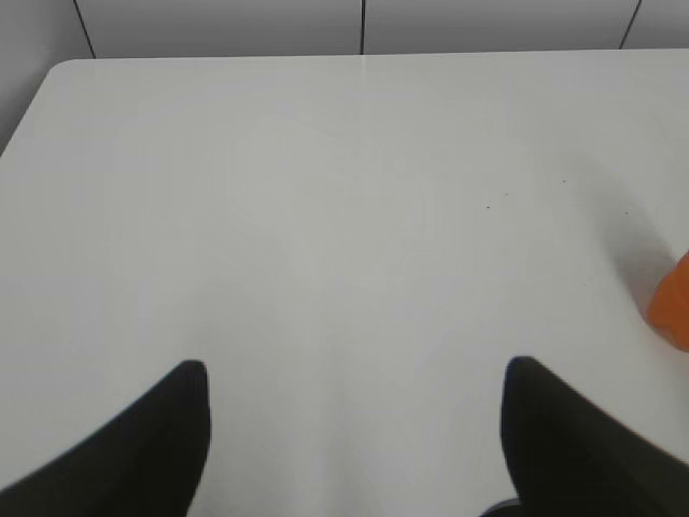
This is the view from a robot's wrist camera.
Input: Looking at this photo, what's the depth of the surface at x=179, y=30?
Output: Around 74.9 centimetres.
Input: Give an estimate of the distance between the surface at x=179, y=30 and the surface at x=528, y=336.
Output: Close to 62.7 centimetres.
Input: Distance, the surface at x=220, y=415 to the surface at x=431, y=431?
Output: Around 14.0 centimetres.
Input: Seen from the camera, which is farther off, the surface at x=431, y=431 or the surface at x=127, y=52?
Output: The surface at x=127, y=52 is the farther one.
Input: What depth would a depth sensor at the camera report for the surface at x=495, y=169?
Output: The camera is 53.4 centimetres from the surface at x=495, y=169.
